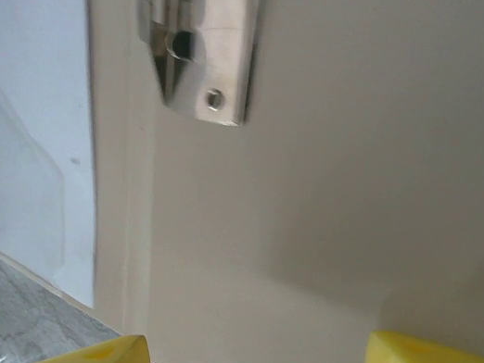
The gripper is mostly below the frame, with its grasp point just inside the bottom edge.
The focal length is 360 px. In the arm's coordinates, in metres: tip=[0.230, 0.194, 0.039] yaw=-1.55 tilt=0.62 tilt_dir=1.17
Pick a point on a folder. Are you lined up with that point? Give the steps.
Folder: pixel (21, 130)
Spot straight below the gripper: (297, 314)
Error right in the image: about -0.145 m
Error up in the image: about 0.060 m
Image right, in the arm's axes = (cos(yaw), sin(yaw)) = (cos(-1.55), sin(-1.55)) = (0.021, -1.000)
Image up, in the arm's axes = (-sin(yaw), cos(yaw)) = (1.000, 0.021)
Move = error right * image right + error up * image up = -0.145 * (0.021, -1.000) + 0.060 * (1.000, 0.021) = (0.057, 0.146) m
New position = tip + move = (0.230, 0.194) + (0.057, 0.146) = (0.287, 0.340) m
Length of the move = sqrt(0.057^2 + 0.146^2) = 0.157 m
Lined up (within 0.02 m)? 0.157 >= 0.02, so no
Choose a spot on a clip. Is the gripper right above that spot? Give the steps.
Clip: pixel (200, 56)
Spot straight below the gripper: (297, 314)
Error right in the image: about -0.030 m
Error up in the image: about 0.078 m
Image right, in the arm's axes = (cos(yaw), sin(yaw)) = (cos(-1.55), sin(-1.55)) = (0.021, -1.000)
Image up, in the arm's axes = (-sin(yaw), cos(yaw)) = (1.000, 0.021)
Move = error right * image right + error up * image up = -0.030 * (0.021, -1.000) + 0.078 * (1.000, 0.021) = (0.077, 0.032) m
New position = tip + move = (0.230, 0.194) + (0.077, 0.032) = (0.307, 0.226) m
Length of the move = sqrt(0.077^2 + 0.032^2) = 0.083 m
Lined up (within 0.02 m)? 0.083 >= 0.02, so no
